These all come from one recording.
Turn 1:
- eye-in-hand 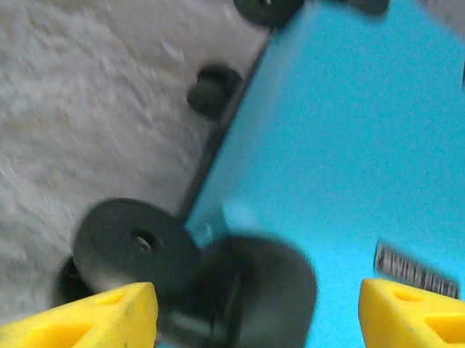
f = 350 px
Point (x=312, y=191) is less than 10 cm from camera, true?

no

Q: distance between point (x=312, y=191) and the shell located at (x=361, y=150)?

roughly 4.2 cm

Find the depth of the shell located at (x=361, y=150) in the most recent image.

roughly 18.9 cm

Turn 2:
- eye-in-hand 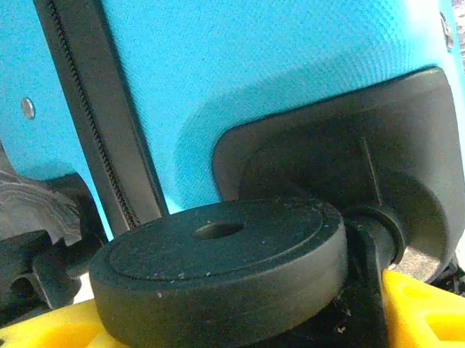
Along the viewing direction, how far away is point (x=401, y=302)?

roughly 7.2 cm

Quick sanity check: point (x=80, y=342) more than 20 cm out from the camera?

no

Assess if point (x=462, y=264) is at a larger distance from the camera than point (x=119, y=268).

yes

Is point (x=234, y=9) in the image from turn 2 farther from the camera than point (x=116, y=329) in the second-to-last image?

yes

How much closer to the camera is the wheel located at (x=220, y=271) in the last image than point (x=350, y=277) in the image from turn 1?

10.2 cm

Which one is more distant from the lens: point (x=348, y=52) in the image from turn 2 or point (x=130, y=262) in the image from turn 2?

point (x=348, y=52) in the image from turn 2

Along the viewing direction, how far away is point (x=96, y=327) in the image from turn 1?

roughly 6.9 cm

